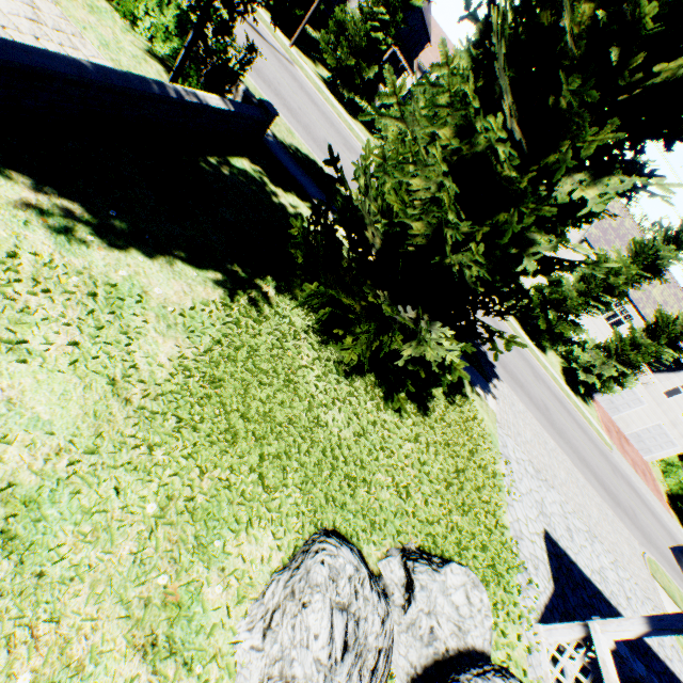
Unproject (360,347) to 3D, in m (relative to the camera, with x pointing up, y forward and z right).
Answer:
(-0.10, 5.81, 0.32)

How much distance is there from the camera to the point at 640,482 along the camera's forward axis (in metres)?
25.7

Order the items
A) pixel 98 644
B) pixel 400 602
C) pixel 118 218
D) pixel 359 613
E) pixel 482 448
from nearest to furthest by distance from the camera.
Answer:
pixel 98 644
pixel 359 613
pixel 400 602
pixel 118 218
pixel 482 448

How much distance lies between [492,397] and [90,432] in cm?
1129

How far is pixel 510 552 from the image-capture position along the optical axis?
7121 mm

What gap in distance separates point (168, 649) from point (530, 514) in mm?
9029

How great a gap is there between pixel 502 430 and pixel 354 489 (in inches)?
300

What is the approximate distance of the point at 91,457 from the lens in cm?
300

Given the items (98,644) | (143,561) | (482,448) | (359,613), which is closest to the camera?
(98,644)

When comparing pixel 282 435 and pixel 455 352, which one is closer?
pixel 282 435

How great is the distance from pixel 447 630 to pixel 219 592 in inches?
113

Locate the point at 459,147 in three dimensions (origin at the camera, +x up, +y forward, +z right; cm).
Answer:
(263, 464, 160)

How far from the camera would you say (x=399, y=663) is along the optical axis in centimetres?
387

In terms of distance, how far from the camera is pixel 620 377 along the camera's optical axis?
24.6m

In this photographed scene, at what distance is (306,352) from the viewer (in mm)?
5941

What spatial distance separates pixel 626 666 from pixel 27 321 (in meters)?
10.0

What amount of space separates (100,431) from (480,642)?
16.4 ft

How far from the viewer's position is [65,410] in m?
3.06

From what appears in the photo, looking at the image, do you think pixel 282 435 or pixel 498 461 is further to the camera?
pixel 498 461

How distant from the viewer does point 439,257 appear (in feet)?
15.0

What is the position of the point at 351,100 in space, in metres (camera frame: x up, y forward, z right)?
(17.93, 25.44, 0.76)

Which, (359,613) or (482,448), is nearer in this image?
(359,613)

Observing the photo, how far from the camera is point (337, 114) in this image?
64.7ft
